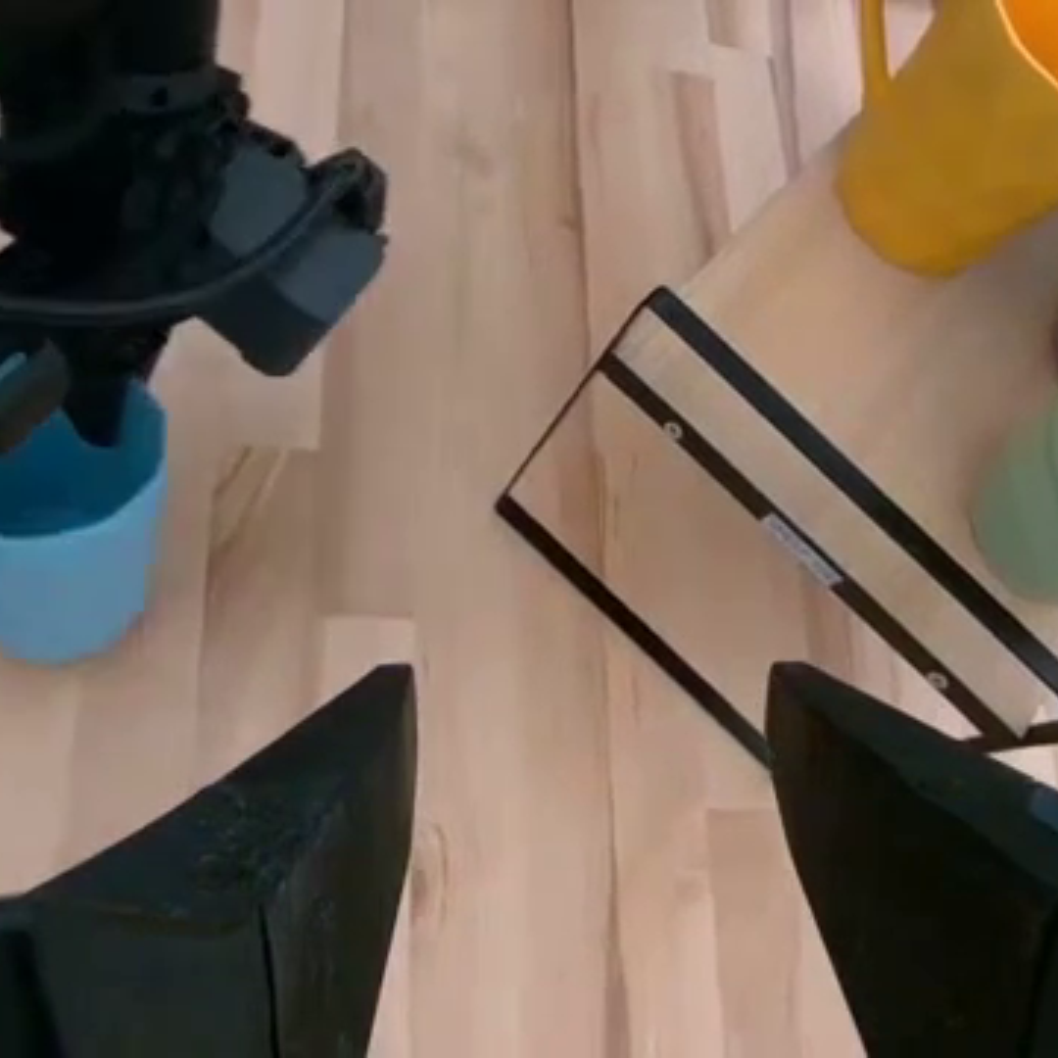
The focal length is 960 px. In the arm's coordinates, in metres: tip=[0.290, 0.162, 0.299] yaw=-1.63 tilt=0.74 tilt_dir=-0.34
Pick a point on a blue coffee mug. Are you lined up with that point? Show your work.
Blue coffee mug: pixel (22, 545)
Spot straight below the gripper: (350, 829)
Error right in the image ≈ -0.116 m
Error up in the image ≈ 0.074 m
Image right, in the arm's axes = (cos(yaw), sin(yaw)) = (cos(-1.63), sin(-1.63)) = (-0.059, -0.998)
Image up, in the arm's axes = (-sin(yaw), cos(yaw)) = (0.998, -0.059)
Move = error right × image right + error up × image up = -0.116 × (-0.059, -0.998) + 0.074 × (0.998, -0.059) = (0.081, 0.111) m
Goal = tip + move = (0.290, 0.162) + (0.081, 0.111) = (0.371, 0.273) m
Length of the move = √(0.081² + 0.111²) = 0.137 m
Lined up (within 0.02 m)? 0.137 ≥ 0.02, so no
